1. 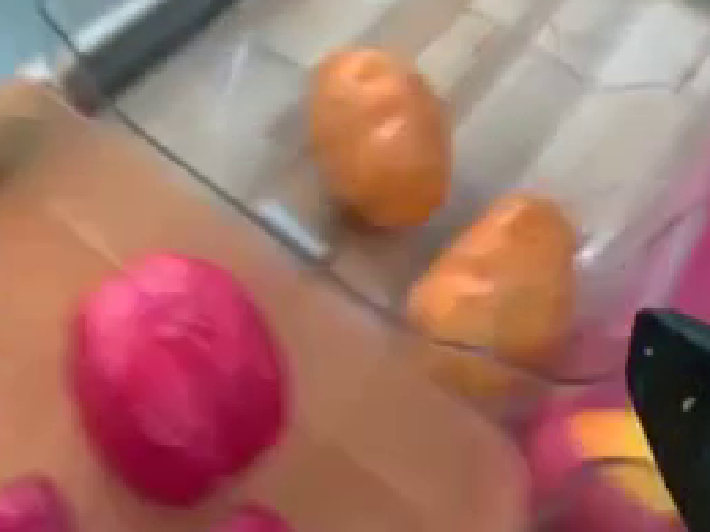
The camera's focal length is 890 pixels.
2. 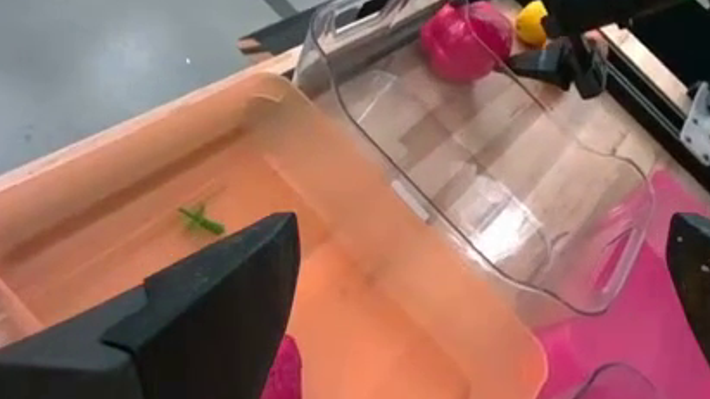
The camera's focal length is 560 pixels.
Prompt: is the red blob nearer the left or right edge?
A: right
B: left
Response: A: right

